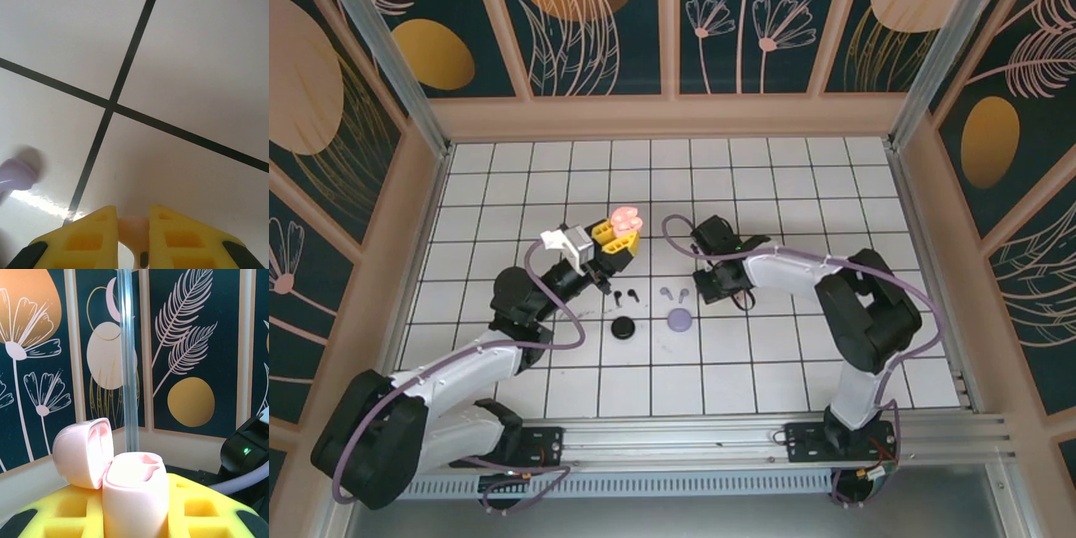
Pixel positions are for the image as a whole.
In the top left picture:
distance from camera to the pink earbud located at column 133, row 232: 93 millimetres.
which nearer the spot at column 83, row 169 vs the spot at column 196, row 244: The spot at column 196, row 244.
Distance (the spot at column 259, row 75, the pink earbud located at column 133, row 232): 85 millimetres.
